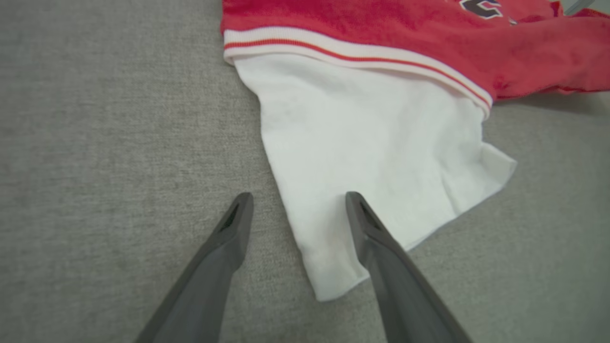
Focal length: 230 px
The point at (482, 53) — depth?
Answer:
~5.6 inches
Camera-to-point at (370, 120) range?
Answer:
~4.8 inches
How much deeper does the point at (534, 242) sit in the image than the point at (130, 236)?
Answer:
~2.5 inches
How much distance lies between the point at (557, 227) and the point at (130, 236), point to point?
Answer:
~9.9 inches
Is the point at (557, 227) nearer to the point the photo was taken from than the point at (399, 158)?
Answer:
no
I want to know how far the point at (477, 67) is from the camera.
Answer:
~5.7 inches
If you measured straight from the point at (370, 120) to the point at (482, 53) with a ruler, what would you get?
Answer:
~3.7 inches
